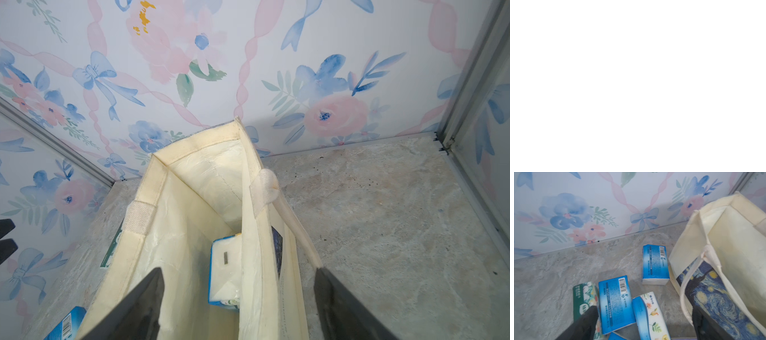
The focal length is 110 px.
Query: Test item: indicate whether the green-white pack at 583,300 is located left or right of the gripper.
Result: left
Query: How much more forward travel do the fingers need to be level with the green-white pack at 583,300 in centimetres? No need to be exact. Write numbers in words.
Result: fourteen centimetres
